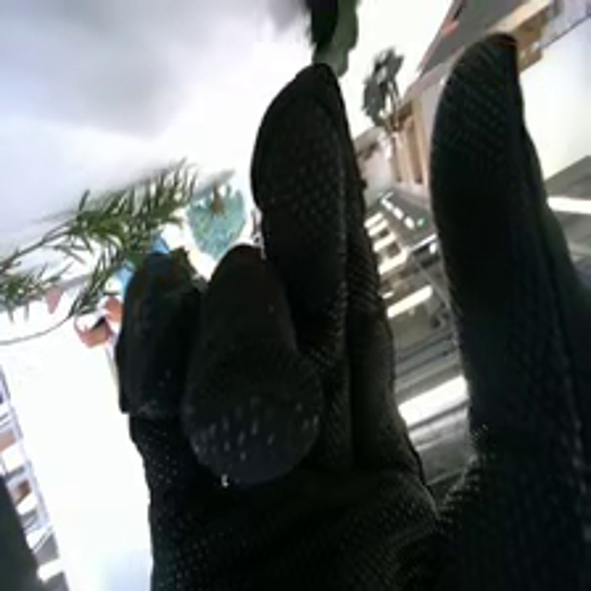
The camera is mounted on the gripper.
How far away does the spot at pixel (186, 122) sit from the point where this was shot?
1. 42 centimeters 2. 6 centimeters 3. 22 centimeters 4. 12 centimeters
4.
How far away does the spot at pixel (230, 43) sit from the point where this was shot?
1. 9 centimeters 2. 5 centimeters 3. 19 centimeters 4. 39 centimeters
1.
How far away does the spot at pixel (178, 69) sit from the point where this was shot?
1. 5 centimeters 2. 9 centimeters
2.
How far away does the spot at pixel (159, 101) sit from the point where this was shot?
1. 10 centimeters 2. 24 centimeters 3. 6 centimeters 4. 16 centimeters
1.
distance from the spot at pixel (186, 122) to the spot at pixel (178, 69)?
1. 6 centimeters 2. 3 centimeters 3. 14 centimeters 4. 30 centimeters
2.
